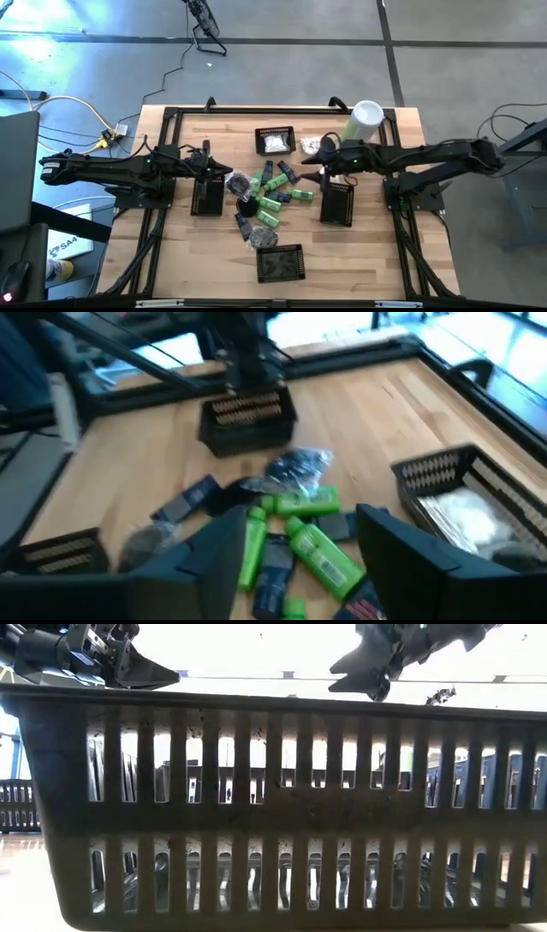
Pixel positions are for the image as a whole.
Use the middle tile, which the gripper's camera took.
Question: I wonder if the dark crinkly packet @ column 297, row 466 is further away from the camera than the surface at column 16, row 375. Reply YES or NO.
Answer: NO

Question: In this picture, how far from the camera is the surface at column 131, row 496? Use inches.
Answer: 16.6

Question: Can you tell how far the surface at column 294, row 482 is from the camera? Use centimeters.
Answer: 36.9

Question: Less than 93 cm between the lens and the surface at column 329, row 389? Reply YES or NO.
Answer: YES

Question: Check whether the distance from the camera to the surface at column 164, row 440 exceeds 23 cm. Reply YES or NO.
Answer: YES

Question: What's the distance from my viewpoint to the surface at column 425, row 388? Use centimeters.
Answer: 51.8

